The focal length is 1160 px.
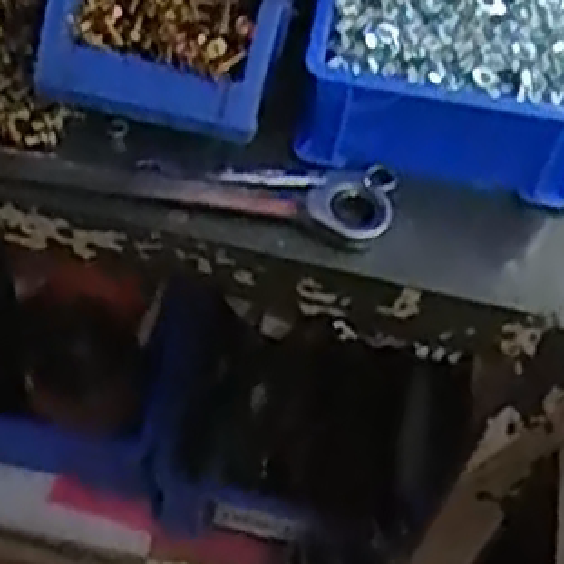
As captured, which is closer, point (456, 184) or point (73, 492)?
point (456, 184)

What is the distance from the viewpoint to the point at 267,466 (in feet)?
2.945

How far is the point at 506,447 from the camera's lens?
628mm

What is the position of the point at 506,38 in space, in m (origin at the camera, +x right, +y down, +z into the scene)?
(0.106, -0.116, 0.574)

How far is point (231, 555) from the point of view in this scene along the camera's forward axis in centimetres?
91.4

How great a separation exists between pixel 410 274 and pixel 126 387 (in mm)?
378

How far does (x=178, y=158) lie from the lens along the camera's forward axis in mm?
605

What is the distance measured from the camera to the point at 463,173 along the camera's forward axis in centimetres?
60.0

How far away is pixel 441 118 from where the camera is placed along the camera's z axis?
0.576m

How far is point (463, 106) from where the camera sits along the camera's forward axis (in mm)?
566

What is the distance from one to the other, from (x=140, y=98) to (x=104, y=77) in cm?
2.3

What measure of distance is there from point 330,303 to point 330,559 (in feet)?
1.259

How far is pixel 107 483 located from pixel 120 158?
0.363m

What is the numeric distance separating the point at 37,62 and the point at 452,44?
20.6 centimetres

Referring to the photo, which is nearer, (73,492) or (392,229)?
(392,229)

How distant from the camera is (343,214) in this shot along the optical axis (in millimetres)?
577

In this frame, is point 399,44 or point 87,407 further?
point 87,407

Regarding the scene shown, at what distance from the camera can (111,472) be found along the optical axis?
891 millimetres

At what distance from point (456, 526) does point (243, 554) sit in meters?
0.264

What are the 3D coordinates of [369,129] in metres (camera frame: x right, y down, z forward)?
(0.042, -0.075, 0.584)

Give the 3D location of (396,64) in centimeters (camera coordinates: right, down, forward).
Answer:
(5.3, -10.3, 56.5)
